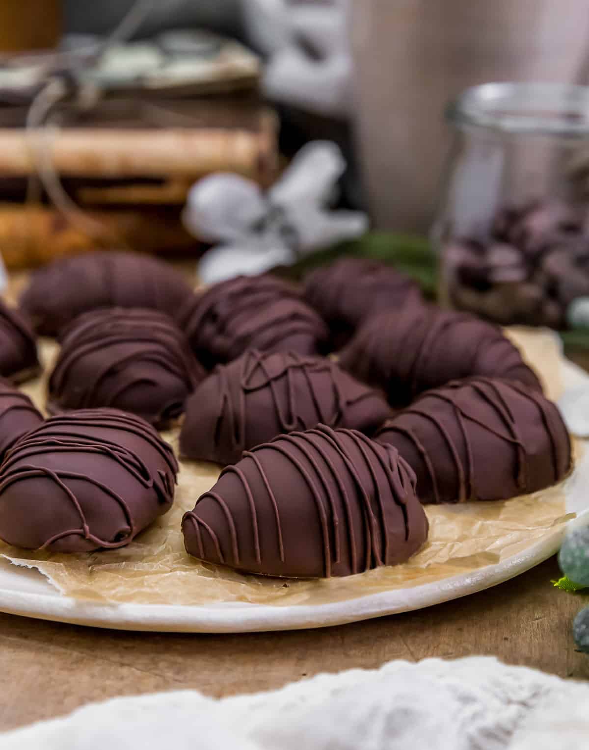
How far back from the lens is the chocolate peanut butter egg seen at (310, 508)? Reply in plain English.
Roughly 359 mm from the viewpoint.
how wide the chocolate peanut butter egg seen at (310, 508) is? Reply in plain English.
Just about 38 mm.
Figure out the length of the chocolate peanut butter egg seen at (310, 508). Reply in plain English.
I'd put the chocolate peanut butter egg seen at (310, 508) at 62 mm.
